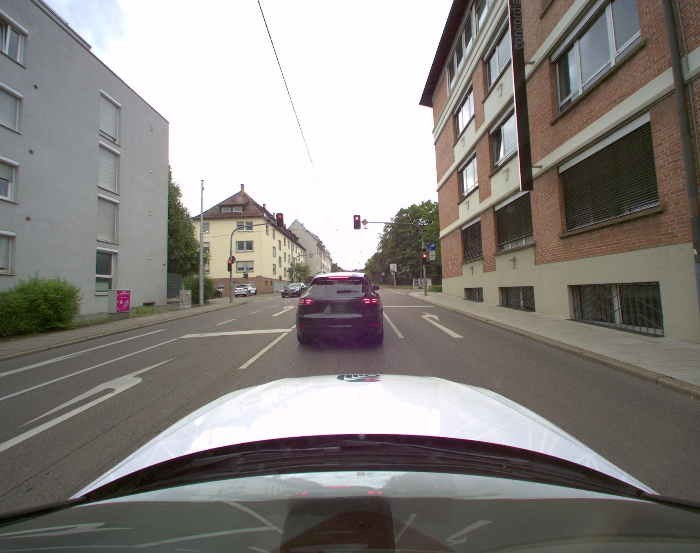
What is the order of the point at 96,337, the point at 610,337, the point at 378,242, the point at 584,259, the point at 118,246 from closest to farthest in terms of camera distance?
the point at 610,337, the point at 584,259, the point at 96,337, the point at 118,246, the point at 378,242

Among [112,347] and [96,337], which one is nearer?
[112,347]

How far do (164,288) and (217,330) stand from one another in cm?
1270

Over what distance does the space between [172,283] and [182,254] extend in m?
2.16

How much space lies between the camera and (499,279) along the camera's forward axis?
11.8m

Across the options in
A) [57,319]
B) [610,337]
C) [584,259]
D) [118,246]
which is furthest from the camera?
[118,246]

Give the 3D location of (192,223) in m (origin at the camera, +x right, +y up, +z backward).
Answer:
(-13.13, 4.10, -21.16)

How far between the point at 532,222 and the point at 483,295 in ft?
16.9

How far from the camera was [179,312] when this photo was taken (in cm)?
1361

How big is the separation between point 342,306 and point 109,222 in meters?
16.0

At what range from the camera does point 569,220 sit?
8.04m

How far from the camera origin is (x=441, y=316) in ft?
32.6

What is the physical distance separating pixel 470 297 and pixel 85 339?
55.3 ft

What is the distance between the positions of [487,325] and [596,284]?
9.95 feet

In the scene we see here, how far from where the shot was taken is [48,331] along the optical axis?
877 centimetres

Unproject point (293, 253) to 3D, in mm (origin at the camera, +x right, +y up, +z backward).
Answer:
(-13254, 4605, -56106)

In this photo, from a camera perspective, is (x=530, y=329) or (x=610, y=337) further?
(x=530, y=329)

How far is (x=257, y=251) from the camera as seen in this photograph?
124 ft

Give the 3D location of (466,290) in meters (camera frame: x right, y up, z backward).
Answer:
(6.71, -0.90, -15.74)

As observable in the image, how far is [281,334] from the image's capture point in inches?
276

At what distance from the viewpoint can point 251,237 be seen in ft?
124

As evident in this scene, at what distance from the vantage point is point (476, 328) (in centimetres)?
767

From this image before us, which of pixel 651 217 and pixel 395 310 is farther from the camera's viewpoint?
pixel 395 310
